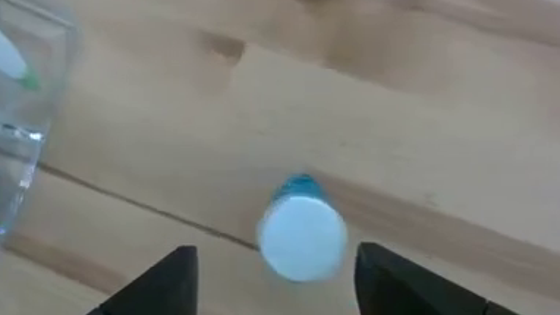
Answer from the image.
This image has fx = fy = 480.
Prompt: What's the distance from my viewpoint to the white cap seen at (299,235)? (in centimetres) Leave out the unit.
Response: 12

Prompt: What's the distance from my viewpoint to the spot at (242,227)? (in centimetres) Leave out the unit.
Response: 21

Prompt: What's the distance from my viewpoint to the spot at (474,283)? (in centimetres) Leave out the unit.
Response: 21

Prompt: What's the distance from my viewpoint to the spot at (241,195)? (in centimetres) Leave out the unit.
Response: 21

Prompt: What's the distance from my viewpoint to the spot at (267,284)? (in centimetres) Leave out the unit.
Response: 21

